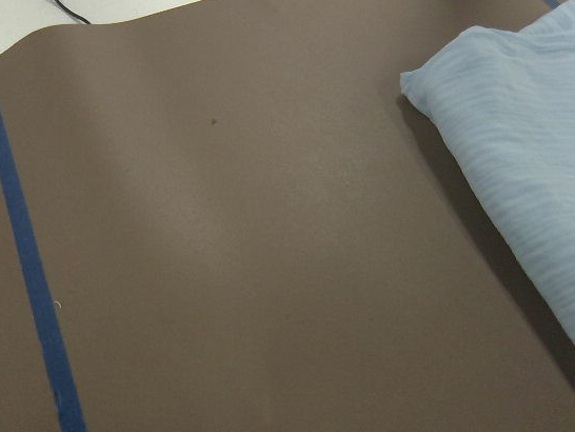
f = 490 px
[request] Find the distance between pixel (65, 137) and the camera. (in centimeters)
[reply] Estimated at 29.6 centimeters.
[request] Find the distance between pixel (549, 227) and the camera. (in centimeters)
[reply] Estimated at 24.2 centimeters.
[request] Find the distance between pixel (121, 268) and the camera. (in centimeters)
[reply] Estimated at 25.0 centimeters.
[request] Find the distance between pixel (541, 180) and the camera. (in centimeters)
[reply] Estimated at 26.3 centimeters.
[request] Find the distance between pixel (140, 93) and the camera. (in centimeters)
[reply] Estimated at 31.8 centimeters.
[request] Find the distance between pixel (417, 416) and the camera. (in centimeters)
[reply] Estimated at 21.2 centimeters.
